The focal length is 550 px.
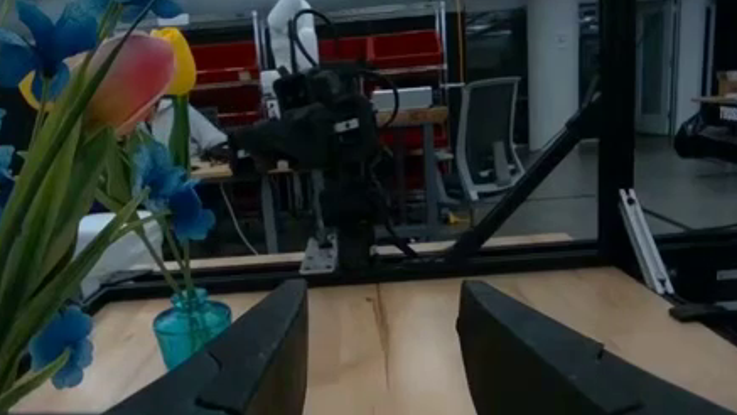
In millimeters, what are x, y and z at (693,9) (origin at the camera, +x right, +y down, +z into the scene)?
(2866, -1749, 4942)

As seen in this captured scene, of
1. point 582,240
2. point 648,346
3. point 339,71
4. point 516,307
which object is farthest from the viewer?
point 582,240

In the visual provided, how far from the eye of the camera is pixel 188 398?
61mm

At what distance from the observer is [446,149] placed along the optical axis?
3.549 meters

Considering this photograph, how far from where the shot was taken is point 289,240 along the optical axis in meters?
3.387

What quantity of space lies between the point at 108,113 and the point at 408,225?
11.636ft

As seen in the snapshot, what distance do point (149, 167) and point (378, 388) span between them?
1.104ft

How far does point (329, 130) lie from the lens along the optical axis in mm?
595

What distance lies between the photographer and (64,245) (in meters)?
0.189

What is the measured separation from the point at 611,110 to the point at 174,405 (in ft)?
2.513

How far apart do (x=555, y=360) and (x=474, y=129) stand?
3.517 metres

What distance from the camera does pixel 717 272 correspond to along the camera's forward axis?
2.531 ft

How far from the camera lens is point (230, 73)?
14.804 ft

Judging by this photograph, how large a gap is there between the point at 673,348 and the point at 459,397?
0.224m

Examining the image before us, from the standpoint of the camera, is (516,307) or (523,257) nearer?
(516,307)

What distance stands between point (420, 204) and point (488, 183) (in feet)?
1.596

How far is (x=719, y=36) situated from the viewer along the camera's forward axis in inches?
193.75

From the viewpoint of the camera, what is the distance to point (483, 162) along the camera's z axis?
3.567 m

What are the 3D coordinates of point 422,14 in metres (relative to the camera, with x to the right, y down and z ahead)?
(0.482, -1.750, 4.998)

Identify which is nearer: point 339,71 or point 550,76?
point 339,71

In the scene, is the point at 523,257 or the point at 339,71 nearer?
the point at 339,71

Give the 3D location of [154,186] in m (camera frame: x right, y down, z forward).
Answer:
(-0.097, -0.010, 0.242)

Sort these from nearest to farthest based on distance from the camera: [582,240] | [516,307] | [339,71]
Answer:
[516,307] < [339,71] < [582,240]
